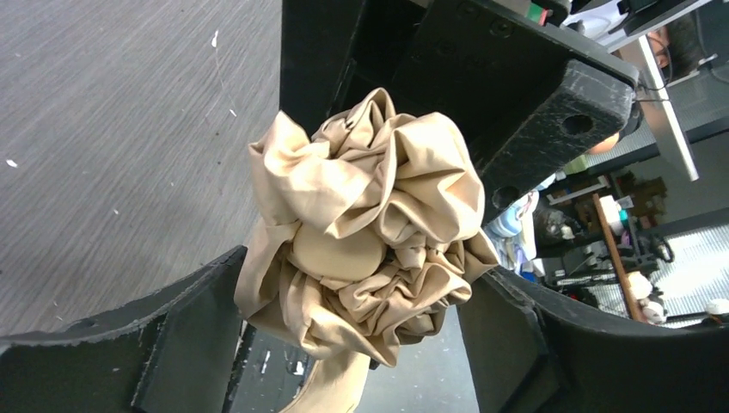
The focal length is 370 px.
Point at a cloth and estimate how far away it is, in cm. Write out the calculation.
Position in the image: (370, 249)
Opposite edges: (269, 129), (441, 324)
Apparent size = √((441 - 269)² + (324 - 129)²) = 260 px
Real size ≈ 6.7 cm
Distance = focal length · real size / apparent size = 370 · 6.7 / 260 = 9.5 cm
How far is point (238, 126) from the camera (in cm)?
38.0
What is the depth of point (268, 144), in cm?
8.0
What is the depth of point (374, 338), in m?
0.095
